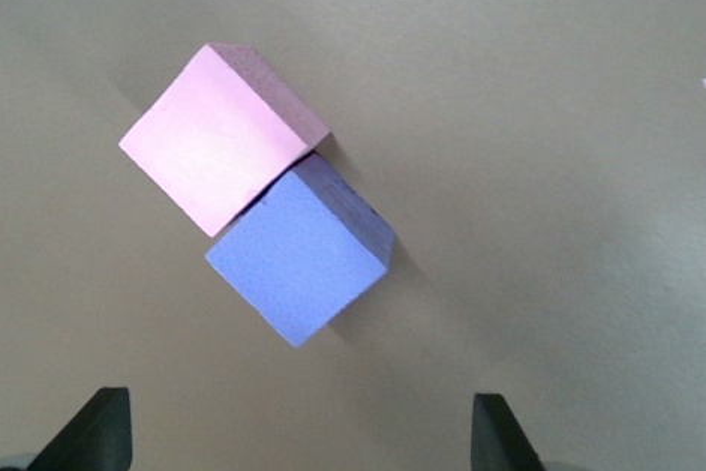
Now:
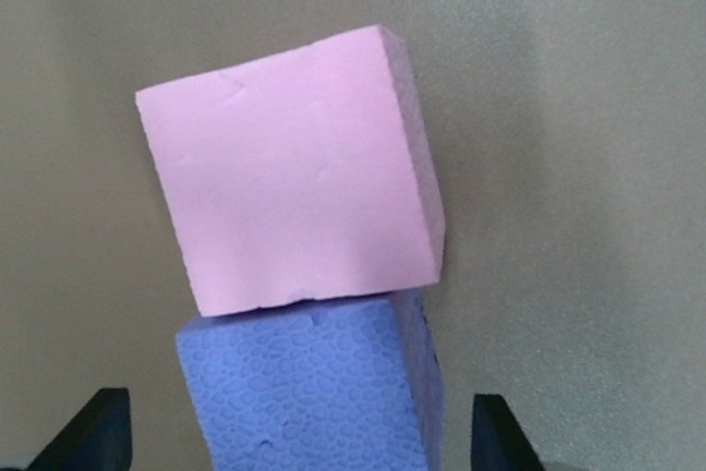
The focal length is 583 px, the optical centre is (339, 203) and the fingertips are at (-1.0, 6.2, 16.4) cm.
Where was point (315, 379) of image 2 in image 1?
[282, 233]
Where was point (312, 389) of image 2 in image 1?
[283, 238]
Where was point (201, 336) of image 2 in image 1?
[216, 247]
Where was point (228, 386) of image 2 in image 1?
[244, 265]
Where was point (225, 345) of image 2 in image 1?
[230, 244]
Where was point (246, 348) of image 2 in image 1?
[241, 238]
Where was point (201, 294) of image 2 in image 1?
[205, 226]
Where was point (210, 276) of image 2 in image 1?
[204, 213]
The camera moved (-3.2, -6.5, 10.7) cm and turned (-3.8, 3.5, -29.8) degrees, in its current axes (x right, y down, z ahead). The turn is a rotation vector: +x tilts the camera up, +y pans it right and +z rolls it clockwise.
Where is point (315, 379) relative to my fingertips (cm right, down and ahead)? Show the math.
Match in image 1: (282, 233)
Lens distortion: small
Corrected for the turn = (282, 233) rotated by (3.8, -3.5, 29.8) degrees = (250, 154)
Shift in y = 154 - 379 = -225 px
Pixels from centre = 154 - 203 = -49 px
Depth = (focal length * move down - pixels from centre * move ahead) / shift = (583 * (-6.5) - (-49) * 10.7) / (-225) = (-3789.5 - (-524.3)) / (-225) = -3265.2 / (-225) = 14.5 cm
Right of the camera = (x - centre x) * depth / focal length = (315 - 339) * 14.5 / 583 = -0.6 cm
Down from the camera = (y - centre y) * depth / focal length = (379 - 203) * 14.5 / 583 = 4.4 cm
Offset = (right, down, depth) - fingertips = (-0.6, 4.4, 14.5) - (-1.0, 6.2, 16.4) = (0.4, -1.8, -1.9) cm
Between the fingers? no
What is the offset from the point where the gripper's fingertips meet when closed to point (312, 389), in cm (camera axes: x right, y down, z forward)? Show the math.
Match in image 1: (283, 238)
Lens distortion: small
Corrected for the turn = (283, 238) rotated by (3.8, -3.5, 29.8) degrees = (248, 159)
Shift in y = 159 - 389 = -230 px
Pixels from centre = 159 - 203 = -44 px
Depth = (focal length * move down - pixels from centre * move ahead) / shift = (583 * (-6.5) - (-44) * 10.7) / (-230) = (-3789.5 - (-470.8)) / (-230) = -3318.7 / (-230) = 14.4 cm
Right of the camera = (x - centre x) * depth / focal length = (312 - 339) * 14.4 / 583 = -0.7 cm
Down from the camera = (y - centre y) * depth / focal length = (389 - 203) * 14.4 / 583 = 4.6 cm
Offset = (right, down, depth) - fingertips = (-0.7, 4.6, 14.4) - (-1.0, 6.2, 16.4) = (0.3, -1.6, -2.0) cm
Between the fingers? maybe
